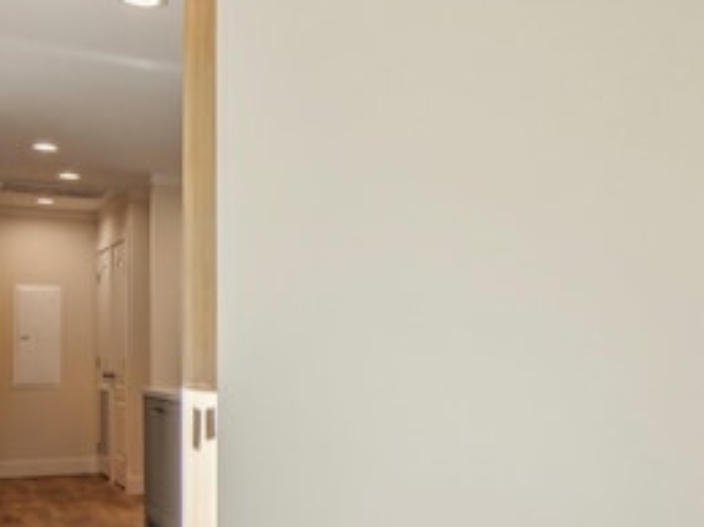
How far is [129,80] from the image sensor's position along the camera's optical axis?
4965 mm

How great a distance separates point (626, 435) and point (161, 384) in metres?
5.33

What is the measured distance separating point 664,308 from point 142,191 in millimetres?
5898

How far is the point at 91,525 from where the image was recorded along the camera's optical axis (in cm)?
679

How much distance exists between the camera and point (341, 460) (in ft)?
8.29

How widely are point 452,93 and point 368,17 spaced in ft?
0.95

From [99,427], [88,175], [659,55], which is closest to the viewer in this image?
[659,55]

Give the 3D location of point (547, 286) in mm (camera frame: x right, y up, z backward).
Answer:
(546, -64, -2802)

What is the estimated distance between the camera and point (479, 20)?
2.76 metres

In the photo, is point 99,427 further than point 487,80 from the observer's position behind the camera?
Yes

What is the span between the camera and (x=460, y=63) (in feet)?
8.94

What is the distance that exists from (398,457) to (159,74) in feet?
9.18

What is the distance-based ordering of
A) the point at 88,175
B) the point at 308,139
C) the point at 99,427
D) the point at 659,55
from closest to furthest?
the point at 308,139 < the point at 659,55 < the point at 88,175 < the point at 99,427

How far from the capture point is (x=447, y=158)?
2.69 meters

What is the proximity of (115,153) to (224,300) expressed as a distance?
462 cm

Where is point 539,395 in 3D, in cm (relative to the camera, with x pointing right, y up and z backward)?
(52, -36, -277)

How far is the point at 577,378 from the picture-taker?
2.83 meters

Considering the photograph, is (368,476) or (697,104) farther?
(697,104)

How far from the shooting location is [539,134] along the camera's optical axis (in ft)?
9.23

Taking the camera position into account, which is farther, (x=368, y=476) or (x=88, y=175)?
(x=88, y=175)

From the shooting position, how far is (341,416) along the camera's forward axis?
2.54m

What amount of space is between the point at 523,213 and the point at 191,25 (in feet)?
3.36

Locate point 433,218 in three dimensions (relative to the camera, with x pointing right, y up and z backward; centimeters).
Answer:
(22, 11, -267)
